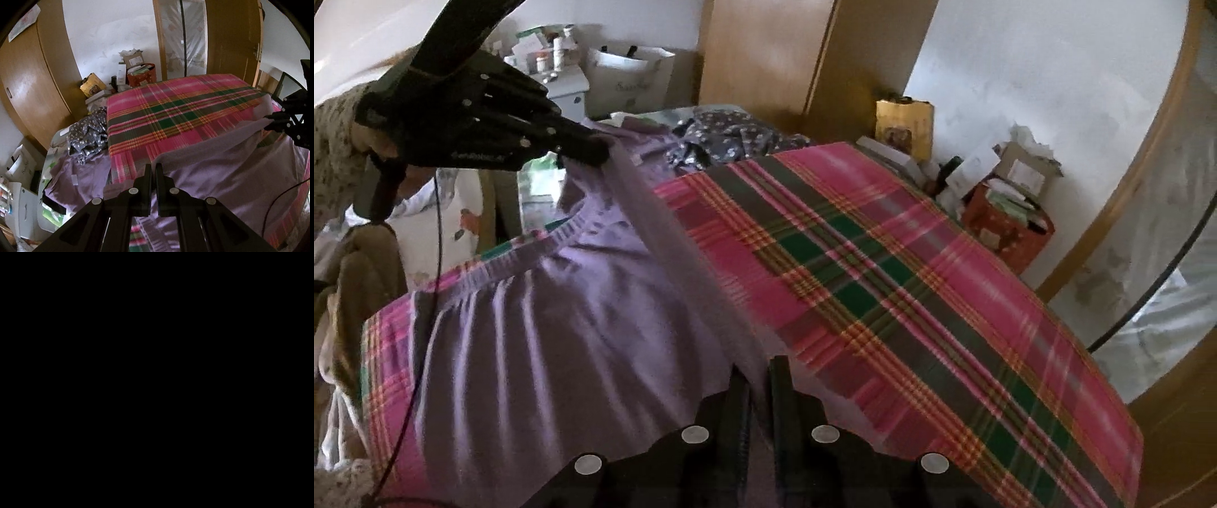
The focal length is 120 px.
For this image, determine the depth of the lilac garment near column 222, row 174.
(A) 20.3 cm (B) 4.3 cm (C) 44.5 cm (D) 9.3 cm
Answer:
A
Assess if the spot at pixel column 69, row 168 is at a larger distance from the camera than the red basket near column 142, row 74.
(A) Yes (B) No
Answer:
B
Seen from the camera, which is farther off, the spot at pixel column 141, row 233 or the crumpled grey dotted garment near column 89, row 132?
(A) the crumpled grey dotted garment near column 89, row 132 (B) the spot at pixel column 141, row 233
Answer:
A
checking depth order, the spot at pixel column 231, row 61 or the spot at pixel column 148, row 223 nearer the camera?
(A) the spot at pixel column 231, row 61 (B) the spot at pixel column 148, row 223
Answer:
B
